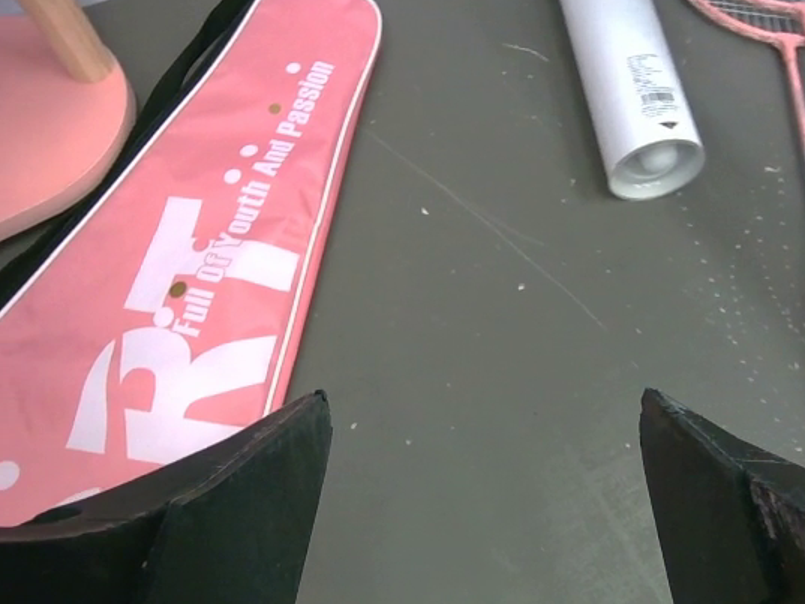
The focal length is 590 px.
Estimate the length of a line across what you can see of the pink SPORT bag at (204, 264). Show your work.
Actual size ≈ 17.0 cm
Edge pixels: (64, 227), (311, 293)
Size in the image = √((311 - 64)² + (293 - 227)²) = 256 px
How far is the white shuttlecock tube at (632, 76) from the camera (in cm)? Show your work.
Actual size ≈ 6.3 cm
Edge pixels: (585, 89), (673, 66)
Size in the image = √((673 - 585)² + (89 - 66)²) = 91 px
Distance from the camera = focal length × actual size / size in the image = 590 × 6.3 / 91 = 40.8 cm
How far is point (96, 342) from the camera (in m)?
0.349
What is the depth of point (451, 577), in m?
0.328
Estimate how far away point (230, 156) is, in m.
0.401
